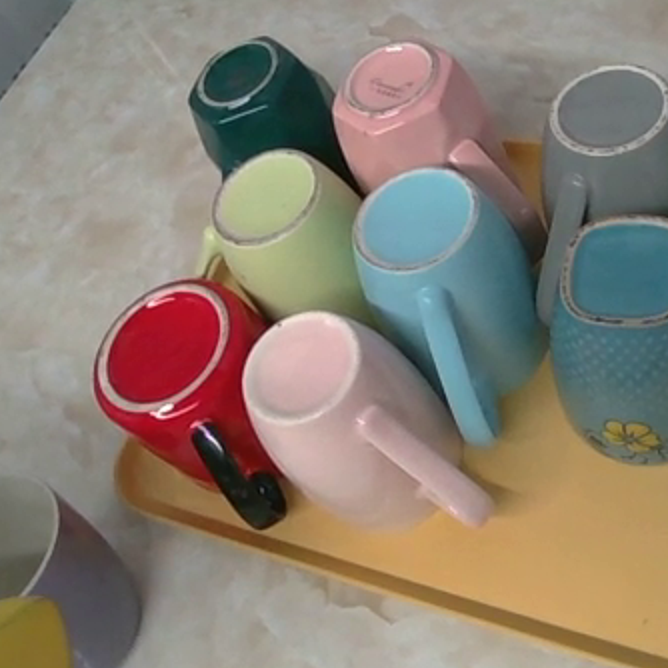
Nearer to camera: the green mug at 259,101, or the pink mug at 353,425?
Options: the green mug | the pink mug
the pink mug
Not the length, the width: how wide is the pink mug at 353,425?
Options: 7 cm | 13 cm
7 cm
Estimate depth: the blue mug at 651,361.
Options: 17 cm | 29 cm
29 cm
